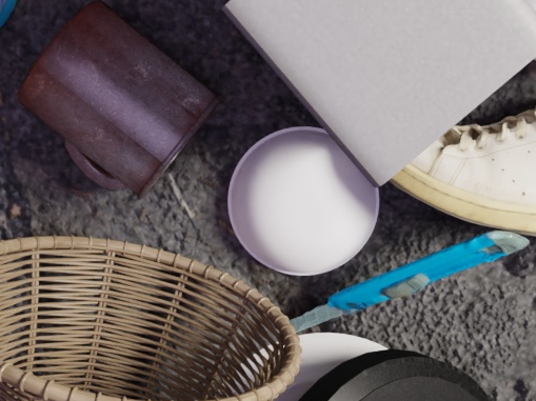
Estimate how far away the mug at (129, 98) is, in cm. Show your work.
Edges: (45, 47), (176, 155)
Physical size ≈ 11.5 cm
Apparent size = √((176 − 45)² + (155 − 47)²) = 170 px
Focal length ≈ 970 px
Distance from the camera = focal length × physical size ÷ apparent size = 970 × 11.5 ÷ 170 = 65.6 cm
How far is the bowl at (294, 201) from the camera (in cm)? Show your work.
Edges: (227, 201), (379, 201)
Physical size ≈ 10.8 cm
Apparent size = 379 − 227 = 152 px
Distance from the camera = focal length × physical size ÷ apparent size = 970 × 10.8 ÷ 152 = 68.9 cm
